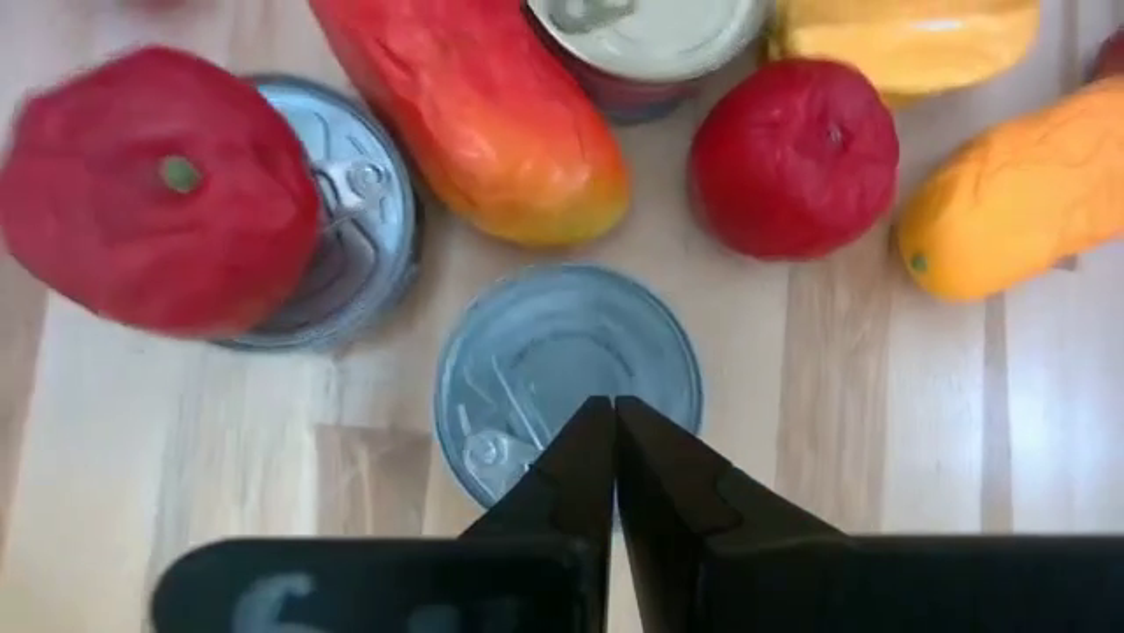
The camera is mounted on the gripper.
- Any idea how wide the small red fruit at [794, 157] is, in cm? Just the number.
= 6.5
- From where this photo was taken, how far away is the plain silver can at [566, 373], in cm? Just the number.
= 17.3
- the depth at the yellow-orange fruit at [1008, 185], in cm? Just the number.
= 19.5
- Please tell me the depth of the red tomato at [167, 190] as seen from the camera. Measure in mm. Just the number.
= 120
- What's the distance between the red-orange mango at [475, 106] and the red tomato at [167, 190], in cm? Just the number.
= 7.9
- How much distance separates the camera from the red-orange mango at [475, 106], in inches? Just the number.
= 6.3
